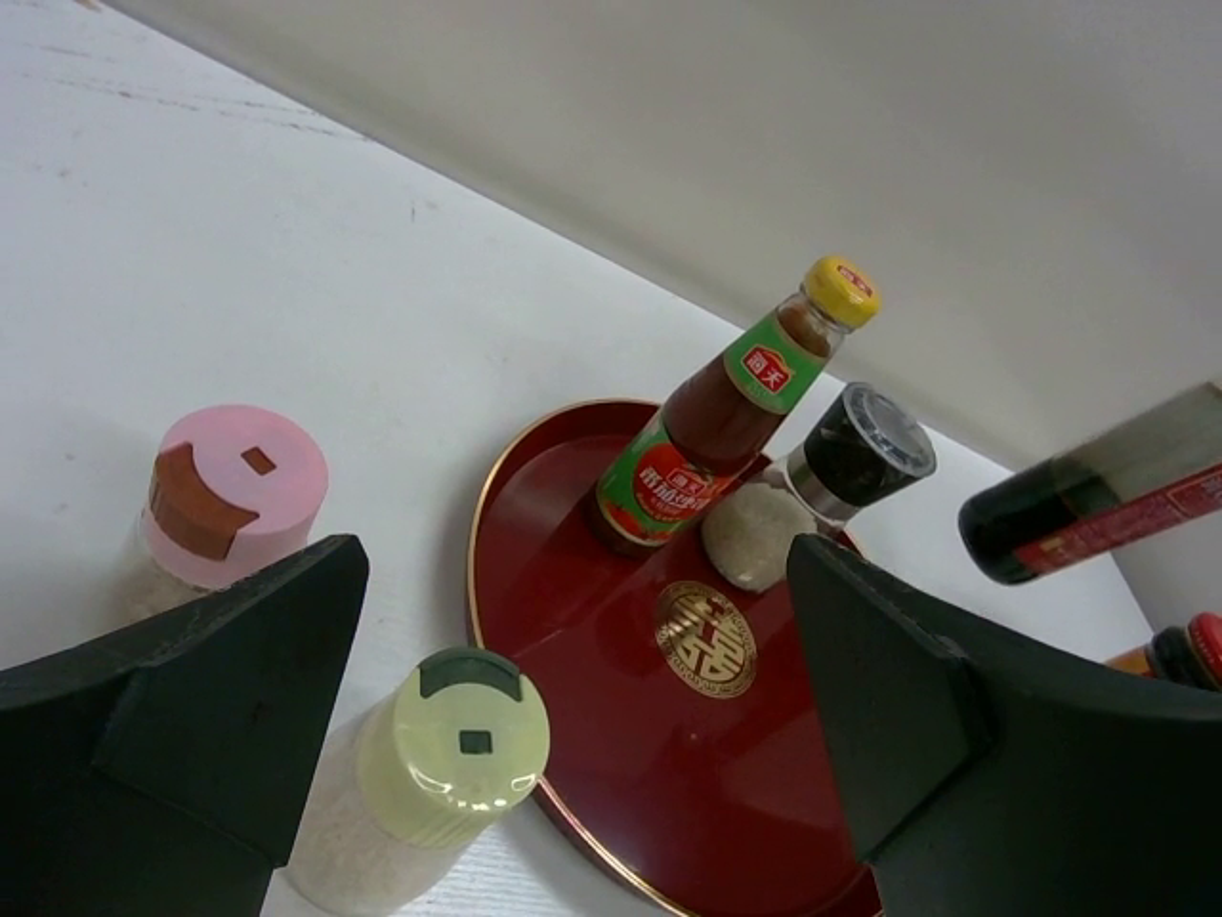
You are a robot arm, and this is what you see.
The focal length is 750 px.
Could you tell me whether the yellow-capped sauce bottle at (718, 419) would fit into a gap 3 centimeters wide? No
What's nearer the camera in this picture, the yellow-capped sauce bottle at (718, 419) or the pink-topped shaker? The pink-topped shaker
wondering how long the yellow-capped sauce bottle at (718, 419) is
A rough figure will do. About 19 centimeters
